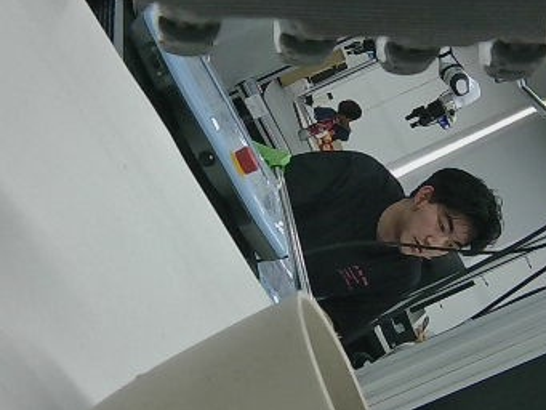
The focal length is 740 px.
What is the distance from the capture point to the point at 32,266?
1.051 feet

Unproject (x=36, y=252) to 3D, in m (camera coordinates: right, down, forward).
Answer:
(-0.102, 0.020, 0.329)

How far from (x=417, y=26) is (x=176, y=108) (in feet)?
2.207

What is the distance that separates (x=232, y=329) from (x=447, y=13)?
0.183 m

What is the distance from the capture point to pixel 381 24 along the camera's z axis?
0.094m

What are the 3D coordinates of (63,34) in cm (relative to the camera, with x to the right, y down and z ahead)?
(-13.5, -11.0, 49.6)

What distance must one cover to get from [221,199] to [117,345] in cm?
44.0

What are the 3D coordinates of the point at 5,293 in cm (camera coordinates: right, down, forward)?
(-10.1, 3.4, 29.1)

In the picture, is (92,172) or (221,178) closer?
(92,172)

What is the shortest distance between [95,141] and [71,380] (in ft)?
0.625

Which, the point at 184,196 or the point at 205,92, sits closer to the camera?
the point at 184,196

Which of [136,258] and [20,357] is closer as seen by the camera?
[20,357]

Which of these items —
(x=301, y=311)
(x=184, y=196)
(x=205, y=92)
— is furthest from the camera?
(x=205, y=92)

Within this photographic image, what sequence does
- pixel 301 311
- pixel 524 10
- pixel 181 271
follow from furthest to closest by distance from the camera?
pixel 181 271 > pixel 301 311 > pixel 524 10

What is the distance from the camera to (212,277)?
0.580 m

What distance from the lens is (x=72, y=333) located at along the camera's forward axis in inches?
12.88

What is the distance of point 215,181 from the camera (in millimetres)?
781

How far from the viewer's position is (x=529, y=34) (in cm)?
9.4

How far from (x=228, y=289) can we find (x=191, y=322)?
0.125 metres

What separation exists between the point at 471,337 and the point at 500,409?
0.563 meters

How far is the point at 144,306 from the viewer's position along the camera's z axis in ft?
1.375

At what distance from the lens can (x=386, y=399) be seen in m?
0.787

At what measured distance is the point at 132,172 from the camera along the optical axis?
19.81 inches
